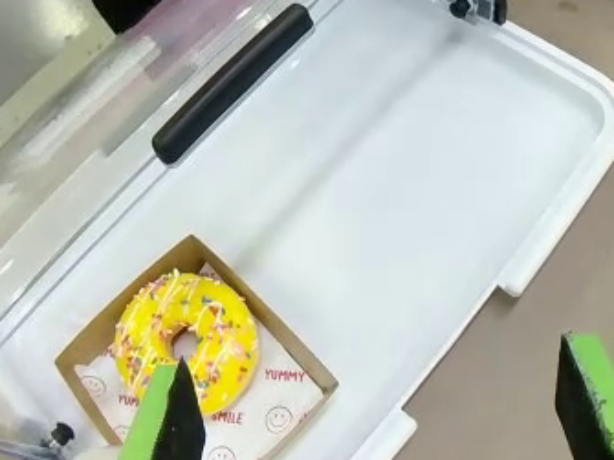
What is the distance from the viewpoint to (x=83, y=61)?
69.97 inches

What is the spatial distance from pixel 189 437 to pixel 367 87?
403 mm

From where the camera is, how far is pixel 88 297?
46.6 cm

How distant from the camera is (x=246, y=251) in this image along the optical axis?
1.515 ft

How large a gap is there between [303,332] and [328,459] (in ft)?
0.278

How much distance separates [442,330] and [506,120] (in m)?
0.167

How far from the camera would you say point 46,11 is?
1888 mm

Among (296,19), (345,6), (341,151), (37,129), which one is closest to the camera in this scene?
(296,19)

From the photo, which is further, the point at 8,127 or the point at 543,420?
the point at 8,127

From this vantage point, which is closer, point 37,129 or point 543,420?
point 37,129

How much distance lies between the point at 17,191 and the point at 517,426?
0.318 metres

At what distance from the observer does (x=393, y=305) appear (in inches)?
16.93

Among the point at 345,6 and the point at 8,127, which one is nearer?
the point at 345,6

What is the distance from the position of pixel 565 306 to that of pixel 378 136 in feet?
0.594

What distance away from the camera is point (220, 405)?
0.402 metres

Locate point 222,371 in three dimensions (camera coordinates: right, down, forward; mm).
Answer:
(-52, 86, 397)

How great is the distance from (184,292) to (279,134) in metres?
0.146

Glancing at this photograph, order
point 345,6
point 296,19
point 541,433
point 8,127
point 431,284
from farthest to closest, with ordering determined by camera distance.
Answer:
point 8,127 → point 345,6 → point 431,284 → point 541,433 → point 296,19

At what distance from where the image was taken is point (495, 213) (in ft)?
1.448

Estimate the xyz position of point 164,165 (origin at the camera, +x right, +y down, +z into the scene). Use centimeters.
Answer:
(-6.1, -2.7, 27.7)

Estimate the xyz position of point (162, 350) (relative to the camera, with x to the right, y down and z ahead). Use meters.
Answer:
(-0.092, 0.078, 0.413)

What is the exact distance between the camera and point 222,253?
1.521 feet

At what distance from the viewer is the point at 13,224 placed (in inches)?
11.02
